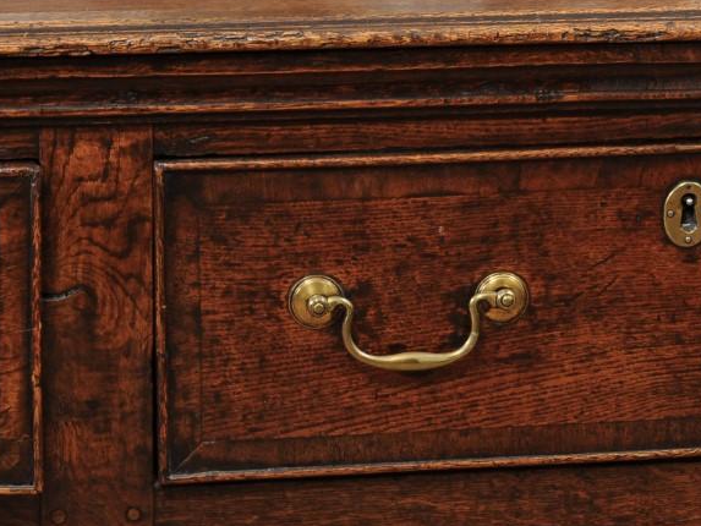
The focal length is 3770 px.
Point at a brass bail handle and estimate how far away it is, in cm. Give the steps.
Pixel: (480, 307)
Edges: (294, 319), (525, 310)
Span in pixels = √((525 - 294)² + (319 - 310)²) = 231 px
Actual span ≈ 13.4 cm
Distance from the camera = focal length · actual span / span in pixels = 3770 · 13.4 / 231 = 218.7 cm
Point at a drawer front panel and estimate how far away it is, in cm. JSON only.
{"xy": [671, 300], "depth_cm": 219.9}
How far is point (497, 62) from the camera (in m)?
2.15
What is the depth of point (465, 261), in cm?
218.3
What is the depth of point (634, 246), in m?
2.19
